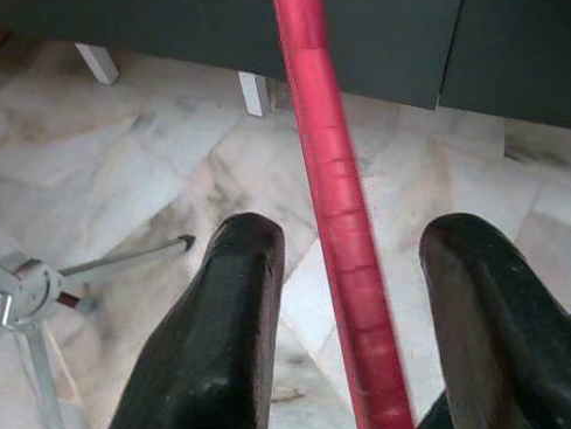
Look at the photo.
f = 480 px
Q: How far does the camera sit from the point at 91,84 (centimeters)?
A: About 117 cm.
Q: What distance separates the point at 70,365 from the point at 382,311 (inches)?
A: About 35 in.
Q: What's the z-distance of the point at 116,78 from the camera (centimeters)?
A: About 117 cm.
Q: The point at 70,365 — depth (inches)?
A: About 33 in.
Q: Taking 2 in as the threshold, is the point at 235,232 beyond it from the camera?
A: Yep.
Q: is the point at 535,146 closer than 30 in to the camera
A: Nope.
